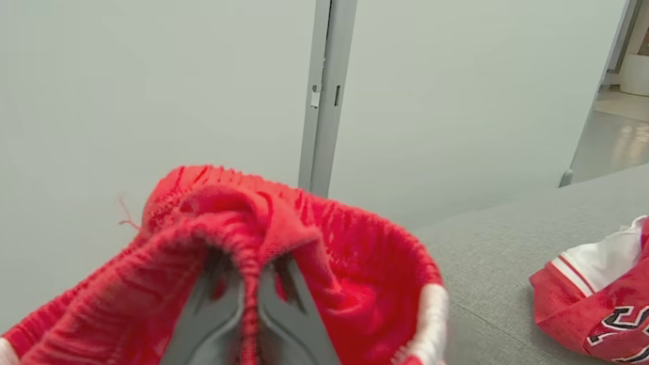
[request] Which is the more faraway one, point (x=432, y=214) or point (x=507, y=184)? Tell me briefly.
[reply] Point (x=507, y=184), it's more distant.
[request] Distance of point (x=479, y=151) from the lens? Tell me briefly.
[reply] It's 1168 mm away.
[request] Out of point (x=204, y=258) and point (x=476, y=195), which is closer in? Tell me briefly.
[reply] I'd say point (x=204, y=258).
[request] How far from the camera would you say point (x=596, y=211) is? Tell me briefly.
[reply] About 760 mm.
